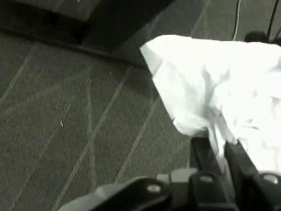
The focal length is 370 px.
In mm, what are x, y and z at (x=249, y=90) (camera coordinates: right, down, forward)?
(48, -7, 164)

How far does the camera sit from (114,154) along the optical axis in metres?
0.948

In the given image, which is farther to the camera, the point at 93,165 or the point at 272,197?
the point at 93,165

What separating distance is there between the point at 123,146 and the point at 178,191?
2.737 feet

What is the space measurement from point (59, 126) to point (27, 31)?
0.235 m

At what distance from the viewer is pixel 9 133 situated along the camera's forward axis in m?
0.872

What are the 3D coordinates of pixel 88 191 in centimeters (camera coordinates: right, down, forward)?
(-12.6, 21.1, 91.9)

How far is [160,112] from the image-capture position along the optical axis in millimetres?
999

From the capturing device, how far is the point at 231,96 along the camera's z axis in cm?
16.2

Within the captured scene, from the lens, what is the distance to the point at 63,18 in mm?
898

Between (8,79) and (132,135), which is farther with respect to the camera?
(132,135)

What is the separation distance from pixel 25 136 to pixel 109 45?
0.291 m

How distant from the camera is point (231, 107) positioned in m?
0.160

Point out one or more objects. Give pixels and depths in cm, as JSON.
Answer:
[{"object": "crumpled white paper", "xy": [270, 94], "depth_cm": 16.4}]

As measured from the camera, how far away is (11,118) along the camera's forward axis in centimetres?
87.6

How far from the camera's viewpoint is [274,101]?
0.541ft

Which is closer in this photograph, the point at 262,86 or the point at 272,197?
the point at 272,197

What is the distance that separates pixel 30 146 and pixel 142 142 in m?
0.279
